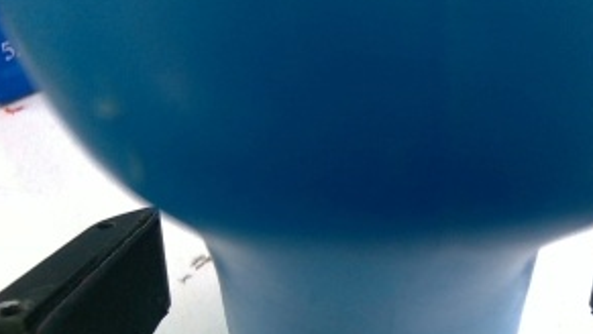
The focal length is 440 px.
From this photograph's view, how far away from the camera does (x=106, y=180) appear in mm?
237

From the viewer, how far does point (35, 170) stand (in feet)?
0.821

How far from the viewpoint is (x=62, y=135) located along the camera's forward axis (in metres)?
0.271

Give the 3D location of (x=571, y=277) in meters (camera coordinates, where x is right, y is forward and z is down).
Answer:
(0.108, 0.162, 0.043)

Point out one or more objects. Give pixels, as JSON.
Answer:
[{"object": "bottle", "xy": [365, 155]}]

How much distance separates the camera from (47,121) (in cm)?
28.4

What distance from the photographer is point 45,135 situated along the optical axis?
27.3 centimetres

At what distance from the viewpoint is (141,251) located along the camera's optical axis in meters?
0.085

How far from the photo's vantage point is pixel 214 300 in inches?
6.94

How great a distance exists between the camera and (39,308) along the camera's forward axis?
0.200 ft

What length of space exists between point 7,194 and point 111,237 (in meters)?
0.193

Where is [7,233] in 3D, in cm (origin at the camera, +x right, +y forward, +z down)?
(-13.5, 21.8, 3.1)

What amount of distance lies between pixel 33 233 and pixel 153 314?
0.158 meters
